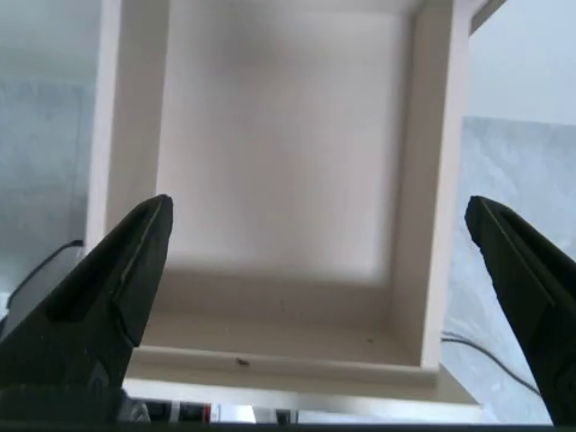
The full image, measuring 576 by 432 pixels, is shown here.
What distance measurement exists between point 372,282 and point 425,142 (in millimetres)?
197

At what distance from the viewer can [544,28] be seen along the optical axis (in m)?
0.453

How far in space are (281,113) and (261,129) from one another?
0.035 metres

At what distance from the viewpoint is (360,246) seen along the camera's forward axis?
0.523m

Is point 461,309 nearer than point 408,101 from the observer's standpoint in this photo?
No

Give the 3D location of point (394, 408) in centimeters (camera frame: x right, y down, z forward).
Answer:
(9.5, 17.3, 34.8)

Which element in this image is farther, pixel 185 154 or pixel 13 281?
pixel 13 281

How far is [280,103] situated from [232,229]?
18.4 centimetres

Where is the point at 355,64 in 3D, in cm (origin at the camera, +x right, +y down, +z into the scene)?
(9.1, -20.5, 52.5)

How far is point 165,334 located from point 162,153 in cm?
23.2

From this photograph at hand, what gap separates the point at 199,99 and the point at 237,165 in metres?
0.101

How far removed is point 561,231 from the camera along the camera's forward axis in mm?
890

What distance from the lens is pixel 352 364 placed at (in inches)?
15.35

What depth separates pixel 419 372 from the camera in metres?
0.381

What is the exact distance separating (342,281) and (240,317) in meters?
0.146

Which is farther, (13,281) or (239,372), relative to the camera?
(13,281)

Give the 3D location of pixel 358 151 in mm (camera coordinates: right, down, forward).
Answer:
(96, -89, 538)

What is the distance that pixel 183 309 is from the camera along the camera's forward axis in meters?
0.530

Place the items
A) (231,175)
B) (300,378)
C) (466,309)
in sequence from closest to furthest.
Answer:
(300,378) < (231,175) < (466,309)

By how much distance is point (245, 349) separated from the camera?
1.350ft

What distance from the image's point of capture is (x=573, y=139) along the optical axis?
89.9cm

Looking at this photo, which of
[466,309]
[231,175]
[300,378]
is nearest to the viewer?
[300,378]

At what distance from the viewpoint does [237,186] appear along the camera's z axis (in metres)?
0.533
